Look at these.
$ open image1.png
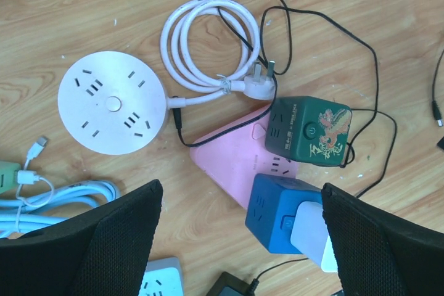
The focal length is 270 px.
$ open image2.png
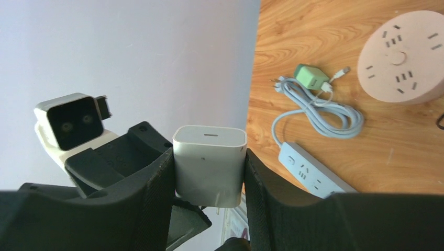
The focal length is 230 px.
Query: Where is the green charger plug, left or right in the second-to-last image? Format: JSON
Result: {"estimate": "right"}
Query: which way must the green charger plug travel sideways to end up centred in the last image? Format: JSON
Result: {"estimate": "left"}
